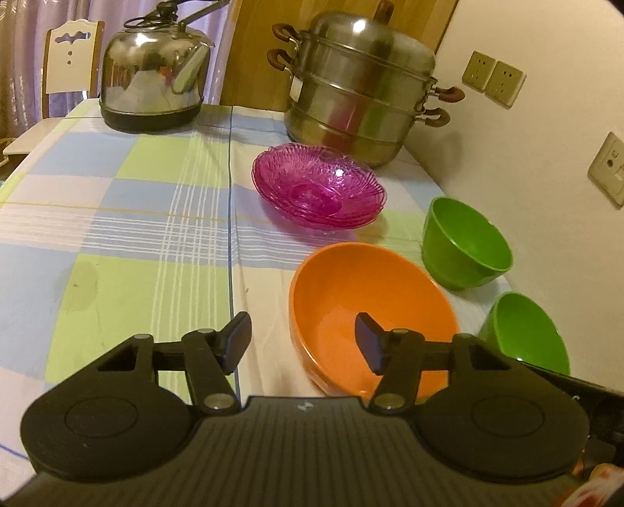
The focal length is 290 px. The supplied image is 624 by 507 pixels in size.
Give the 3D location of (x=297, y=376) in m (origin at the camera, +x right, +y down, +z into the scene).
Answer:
(-0.006, 0.110, 0.234)

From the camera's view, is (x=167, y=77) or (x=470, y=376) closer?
(x=470, y=376)

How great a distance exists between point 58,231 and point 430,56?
0.627 m

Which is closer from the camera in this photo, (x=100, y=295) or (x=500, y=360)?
(x=500, y=360)

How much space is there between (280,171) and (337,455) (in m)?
0.394

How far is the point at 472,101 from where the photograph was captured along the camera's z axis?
1.657 feet

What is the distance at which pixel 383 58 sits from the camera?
1.246ft

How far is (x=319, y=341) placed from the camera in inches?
9.85

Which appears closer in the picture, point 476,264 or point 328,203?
point 476,264

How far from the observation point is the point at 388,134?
1.575 ft

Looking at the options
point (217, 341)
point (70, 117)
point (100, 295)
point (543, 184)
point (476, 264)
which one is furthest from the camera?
point (70, 117)

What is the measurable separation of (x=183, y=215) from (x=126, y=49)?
329 millimetres

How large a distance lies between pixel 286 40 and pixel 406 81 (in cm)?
23.7

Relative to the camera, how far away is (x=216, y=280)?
0.930ft

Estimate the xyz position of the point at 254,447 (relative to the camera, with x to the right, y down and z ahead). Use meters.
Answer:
(-0.009, 0.038, 0.046)

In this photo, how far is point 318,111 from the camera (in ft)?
1.517

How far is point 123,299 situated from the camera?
233 mm

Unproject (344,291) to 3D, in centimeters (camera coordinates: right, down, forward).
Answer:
(3.8, 4.0, 26.8)

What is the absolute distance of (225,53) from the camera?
0.530 metres

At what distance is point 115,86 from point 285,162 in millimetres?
344

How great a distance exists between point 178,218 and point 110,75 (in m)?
0.330

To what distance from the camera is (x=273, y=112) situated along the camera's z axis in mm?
641

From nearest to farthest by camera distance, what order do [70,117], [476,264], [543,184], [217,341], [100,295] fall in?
[217,341]
[100,295]
[476,264]
[543,184]
[70,117]
